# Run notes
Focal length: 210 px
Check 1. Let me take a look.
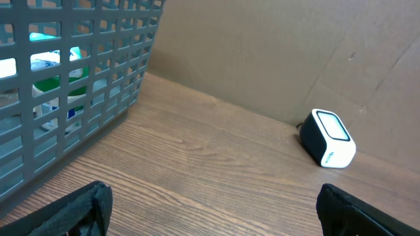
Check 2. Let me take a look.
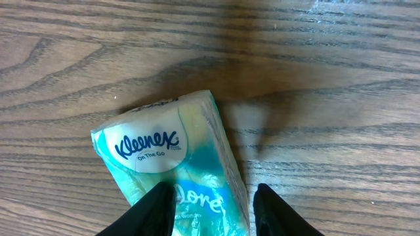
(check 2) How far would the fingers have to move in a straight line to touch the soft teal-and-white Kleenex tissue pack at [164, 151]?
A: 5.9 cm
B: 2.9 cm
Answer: B
